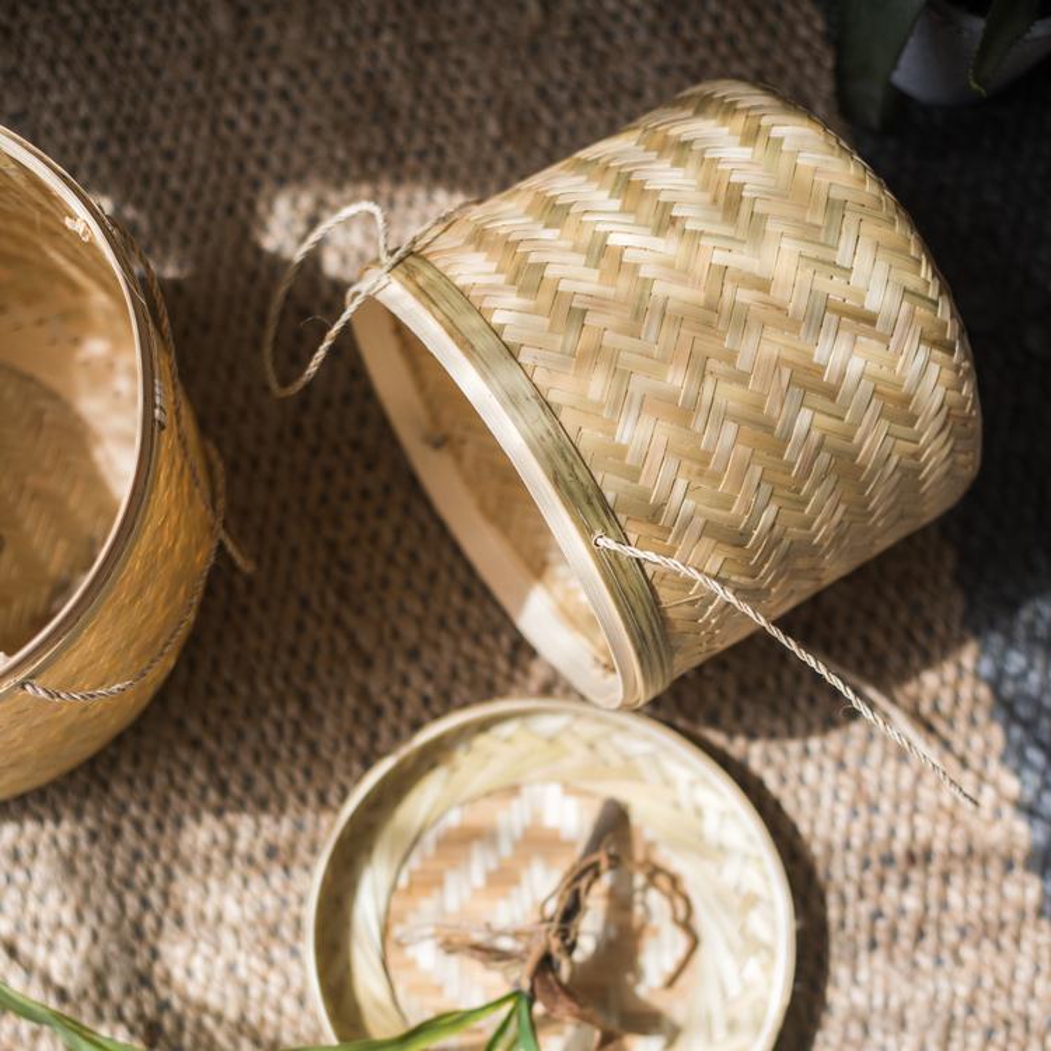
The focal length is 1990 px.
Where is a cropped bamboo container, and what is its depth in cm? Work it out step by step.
Location: (677, 380)
Edge pixels: (433, 498), (929, 258)
Span in pixels = √((929 − 433)² + (498 − 258)²) = 551 px
True span ≈ 13.6 cm
Depth = focal length × true span ÷ span in pixels = 1990 × 13.6 ÷ 551 = 49.1 cm
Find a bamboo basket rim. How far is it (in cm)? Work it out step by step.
Location: (536, 472)
Edge pixels: (397, 271), (653, 691)
Span in pixels = √((653 − 397)² + (691 − 271)²) = 492 px
True span ≈ 11.9 cm
Depth = focal length × true span ÷ span in pixels = 1990 × 11.9 ÷ 492 = 48.1 cm
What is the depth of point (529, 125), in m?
0.60
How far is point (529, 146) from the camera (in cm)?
60.3
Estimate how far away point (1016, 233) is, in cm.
59.7
